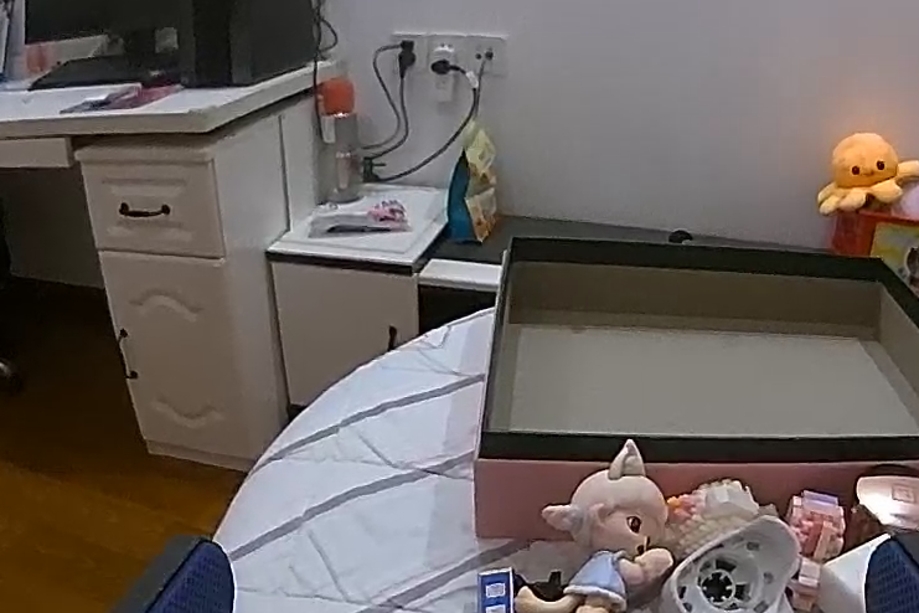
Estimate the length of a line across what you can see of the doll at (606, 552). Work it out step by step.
True size ≈ 5.1 cm
Opposite edges: (549, 506), (648, 586)
Size in the image = √((648 − 549)² + (586 − 506)²) = 127 px
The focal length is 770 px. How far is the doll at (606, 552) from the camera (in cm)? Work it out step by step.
Distance from the camera = focal length × true size / size in the image = 770 × 5.1 / 127 = 30.9 cm
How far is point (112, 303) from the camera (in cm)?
130.0
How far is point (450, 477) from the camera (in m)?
0.384
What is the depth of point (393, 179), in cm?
166.4
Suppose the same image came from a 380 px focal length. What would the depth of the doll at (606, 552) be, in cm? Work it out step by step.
Distance from the camera = focal length × true size / size in the image = 380 × 5.1 / 127 = 15.3 cm
